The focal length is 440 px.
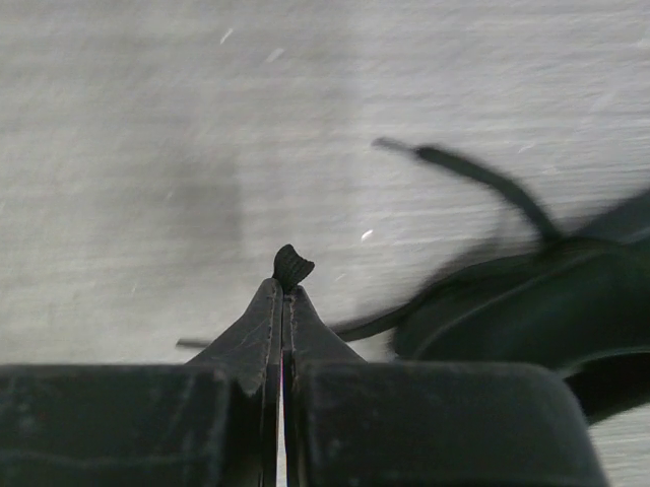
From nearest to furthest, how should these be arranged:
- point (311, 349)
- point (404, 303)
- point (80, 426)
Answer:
1. point (80, 426)
2. point (311, 349)
3. point (404, 303)

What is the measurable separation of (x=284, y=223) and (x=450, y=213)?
8.2 centimetres

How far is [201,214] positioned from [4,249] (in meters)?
0.090

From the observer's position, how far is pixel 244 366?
0.077m

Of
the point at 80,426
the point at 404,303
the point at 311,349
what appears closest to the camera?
the point at 80,426

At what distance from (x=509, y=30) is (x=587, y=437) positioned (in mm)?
215

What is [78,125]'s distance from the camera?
181 millimetres

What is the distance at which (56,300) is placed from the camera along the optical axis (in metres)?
0.197

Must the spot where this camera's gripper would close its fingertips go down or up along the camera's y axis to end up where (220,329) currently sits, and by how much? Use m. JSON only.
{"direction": "down", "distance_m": 0.025}

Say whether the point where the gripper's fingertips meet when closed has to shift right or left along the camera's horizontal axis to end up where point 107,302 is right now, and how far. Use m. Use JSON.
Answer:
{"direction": "left", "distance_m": 0.090}

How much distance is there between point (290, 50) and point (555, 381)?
0.184 meters

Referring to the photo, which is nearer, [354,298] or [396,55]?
[396,55]

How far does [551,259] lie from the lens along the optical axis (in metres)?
0.212

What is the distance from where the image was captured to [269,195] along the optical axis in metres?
0.204

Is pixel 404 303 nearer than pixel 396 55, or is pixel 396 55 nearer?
pixel 396 55

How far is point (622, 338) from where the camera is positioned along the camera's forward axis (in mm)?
188

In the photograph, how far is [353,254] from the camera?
0.717 ft

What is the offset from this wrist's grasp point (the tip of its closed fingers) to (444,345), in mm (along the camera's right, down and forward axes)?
(67, 28, 52)

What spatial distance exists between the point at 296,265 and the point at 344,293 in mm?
50

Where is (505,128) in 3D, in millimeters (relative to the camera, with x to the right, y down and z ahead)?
(86, -55, 217)

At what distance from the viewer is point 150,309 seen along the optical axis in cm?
20.6

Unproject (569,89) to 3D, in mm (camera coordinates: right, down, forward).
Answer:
(117, -74, 219)

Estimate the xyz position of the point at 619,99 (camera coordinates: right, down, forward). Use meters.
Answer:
(0.143, -0.070, 0.225)

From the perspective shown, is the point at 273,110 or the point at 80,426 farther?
the point at 273,110

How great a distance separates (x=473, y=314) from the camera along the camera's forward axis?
0.204 metres

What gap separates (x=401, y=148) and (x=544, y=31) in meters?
0.084

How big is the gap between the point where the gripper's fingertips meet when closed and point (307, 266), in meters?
0.039
